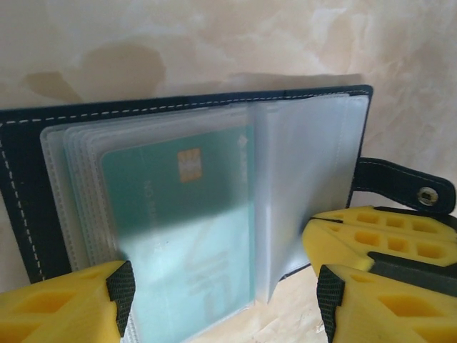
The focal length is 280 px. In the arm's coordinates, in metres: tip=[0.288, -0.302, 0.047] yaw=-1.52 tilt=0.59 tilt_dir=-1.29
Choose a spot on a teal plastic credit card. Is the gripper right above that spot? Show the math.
Teal plastic credit card: at (178, 214)
Where the gripper would land: (200, 249)
Gap right in the image ≈ -0.008 m
Gap up in the image ≈ 0.017 m
Image right, in the arm's axes = (cos(yaw), sin(yaw)) = (cos(-1.52), sin(-1.52)) = (0.051, -0.999)
Image up, in the arm's axes = (-sin(yaw), cos(yaw)) = (0.999, 0.051)
Move = gap right × image right + gap up × image up = -0.008 × (0.051, -0.999) + 0.017 × (0.999, 0.051) = (0.017, 0.009) m
New position = tip + move = (0.288, -0.302) + (0.017, 0.009) = (0.305, -0.293) m
Length of the move = √(0.017² + 0.009²) = 0.019 m
Lined up (within 0.02 m)? 0.019 < 0.02, so yes
